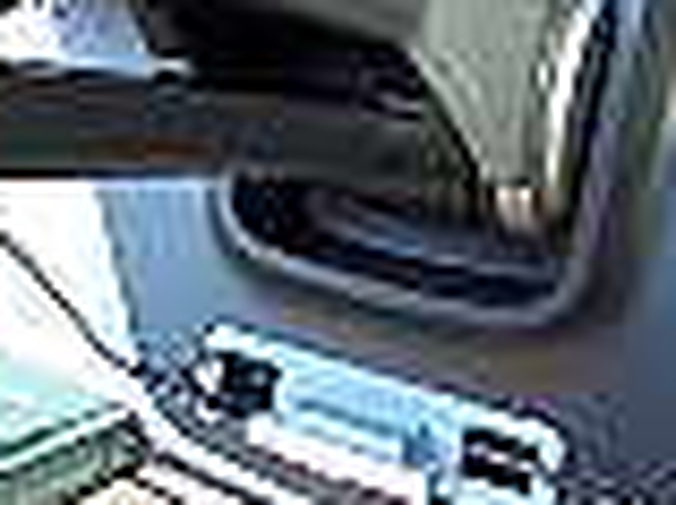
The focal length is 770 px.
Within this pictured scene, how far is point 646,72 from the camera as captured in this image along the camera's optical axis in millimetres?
349

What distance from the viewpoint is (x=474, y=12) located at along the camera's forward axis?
10.29 inches

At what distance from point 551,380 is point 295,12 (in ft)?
0.81

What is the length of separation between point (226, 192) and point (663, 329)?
0.827ft

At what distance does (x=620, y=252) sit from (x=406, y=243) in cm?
12.6

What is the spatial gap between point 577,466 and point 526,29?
0.21m

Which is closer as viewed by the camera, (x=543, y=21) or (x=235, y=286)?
(x=543, y=21)

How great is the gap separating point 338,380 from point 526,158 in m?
0.19

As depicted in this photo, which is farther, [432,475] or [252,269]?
[252,269]

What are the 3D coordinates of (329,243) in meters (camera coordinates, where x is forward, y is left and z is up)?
(0.452, 0.004, 0.005)

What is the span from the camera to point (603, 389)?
1.186ft

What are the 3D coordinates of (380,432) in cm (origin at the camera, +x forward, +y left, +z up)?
(41.8, -2.4, -9.7)

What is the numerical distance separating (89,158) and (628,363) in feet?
0.90

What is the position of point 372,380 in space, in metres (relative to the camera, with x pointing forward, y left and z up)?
(0.430, -0.020, -0.071)

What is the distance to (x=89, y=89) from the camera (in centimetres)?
17.2

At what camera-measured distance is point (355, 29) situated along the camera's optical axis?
0.22m

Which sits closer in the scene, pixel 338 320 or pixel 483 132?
pixel 483 132

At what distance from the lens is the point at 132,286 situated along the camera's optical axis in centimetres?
52.4

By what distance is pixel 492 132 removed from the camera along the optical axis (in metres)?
0.29

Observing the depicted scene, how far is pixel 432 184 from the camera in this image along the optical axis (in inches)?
11.74

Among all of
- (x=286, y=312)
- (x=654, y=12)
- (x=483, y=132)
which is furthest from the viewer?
(x=286, y=312)

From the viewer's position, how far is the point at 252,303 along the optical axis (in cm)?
47.7

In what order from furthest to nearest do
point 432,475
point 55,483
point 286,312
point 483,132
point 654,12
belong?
1. point 55,483
2. point 286,312
3. point 432,475
4. point 654,12
5. point 483,132
